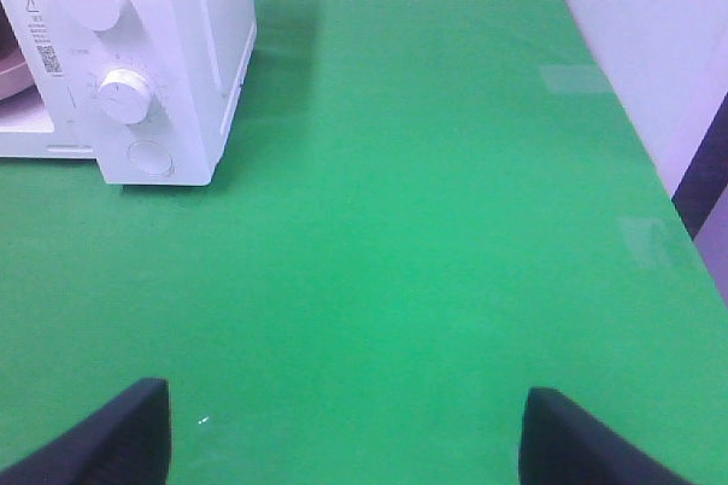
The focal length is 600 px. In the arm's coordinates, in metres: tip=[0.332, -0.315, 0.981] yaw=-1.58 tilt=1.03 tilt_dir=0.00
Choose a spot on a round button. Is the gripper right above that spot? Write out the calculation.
Round button: at (147, 156)
Spot straight below the gripper: below the picture
Error right in the picture ≈ -0.167 m
Error up in the picture ≈ 0.338 m
Picture right, in the arm's axes = (cos(yaw), sin(yaw)) = (cos(-1.58), sin(-1.58)) = (-0.009, -1.000)
Picture up, in the arm's axes = (-sin(yaw), cos(yaw)) = (1.000, -0.009)
Move = error right × picture right + error up × picture up = -0.167 × (-0.009, -1.000) + 0.338 × (1.000, -0.009) = (0.340, 0.164) m
Goal = tip + move = (0.332, -0.315) + (0.340, 0.164) = (0.672, -0.151) m
Length of the move = √(0.340² + 0.164²) = 0.377 m
Lined up (within 0.02 m)? 0.377 ≥ 0.02, so no
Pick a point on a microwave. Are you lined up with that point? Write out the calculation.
Microwave: at (128, 85)
Spot straight below the gripper: below the picture
Error right in the picture ≈ -0.160 m
Error up in the picture ≈ 0.331 m
Picture right, in the arm's axes = (cos(yaw), sin(yaw)) = (cos(-1.58), sin(-1.58)) = (-0.009, -1.000)
Picture up, in the arm's axes = (-sin(yaw), cos(yaw)) = (1.000, -0.009)
Move = error right × picture right + error up × picture up = -0.160 × (-0.009, -1.000) + 0.331 × (1.000, -0.009) = (0.332, 0.157) m
Goal = tip + move = (0.332, -0.315) + (0.332, 0.157) = (0.664, -0.158) m
Length of the move = √(0.332² + 0.157²) = 0.367 m
Lined up (within 0.02 m)? 0.367 ≥ 0.02, so no
